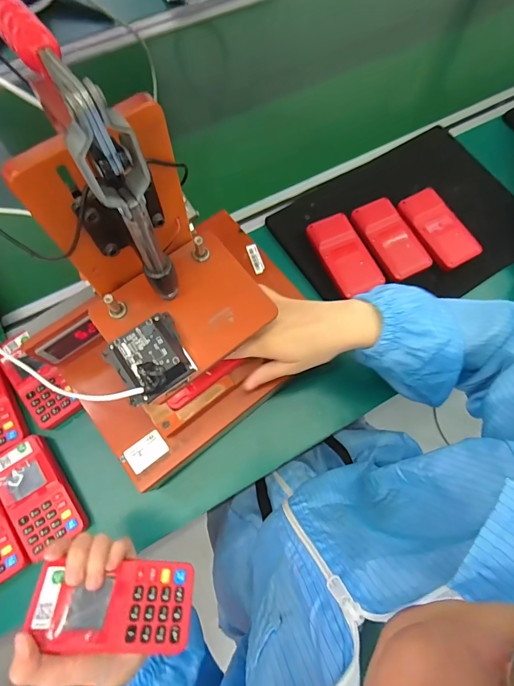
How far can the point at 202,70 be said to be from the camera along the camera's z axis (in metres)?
0.83

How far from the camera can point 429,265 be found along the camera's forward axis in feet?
1.67

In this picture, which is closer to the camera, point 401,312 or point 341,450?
point 401,312

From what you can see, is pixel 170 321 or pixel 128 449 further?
pixel 128 449

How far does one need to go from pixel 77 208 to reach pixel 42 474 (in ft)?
1.04

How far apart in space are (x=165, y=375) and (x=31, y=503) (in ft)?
0.84

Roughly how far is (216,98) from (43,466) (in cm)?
86.8

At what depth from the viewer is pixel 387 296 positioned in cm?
36.3

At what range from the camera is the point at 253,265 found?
0.45 m

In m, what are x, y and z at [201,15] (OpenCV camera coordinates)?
(-0.106, -0.624, 0.703)

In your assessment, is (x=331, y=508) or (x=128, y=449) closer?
(x=331, y=508)

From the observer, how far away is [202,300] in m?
0.33

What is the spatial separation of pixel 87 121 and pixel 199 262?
0.598ft

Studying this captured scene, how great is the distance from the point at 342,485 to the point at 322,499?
4.0 cm

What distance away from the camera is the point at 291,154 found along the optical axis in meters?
1.01

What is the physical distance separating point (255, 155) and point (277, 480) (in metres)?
0.85

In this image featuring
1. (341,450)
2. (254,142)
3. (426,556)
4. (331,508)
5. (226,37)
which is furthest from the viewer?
(254,142)

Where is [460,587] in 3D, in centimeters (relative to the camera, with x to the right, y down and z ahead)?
(10.5, 12.7, 19.1)

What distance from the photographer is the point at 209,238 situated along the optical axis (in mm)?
349

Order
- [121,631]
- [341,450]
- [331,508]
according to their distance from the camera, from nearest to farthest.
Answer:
[121,631] → [331,508] → [341,450]

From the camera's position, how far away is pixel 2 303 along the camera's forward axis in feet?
1.66

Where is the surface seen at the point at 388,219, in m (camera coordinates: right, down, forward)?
(0.185, -0.174, 0.518)

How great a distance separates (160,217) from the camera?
28.8 centimetres
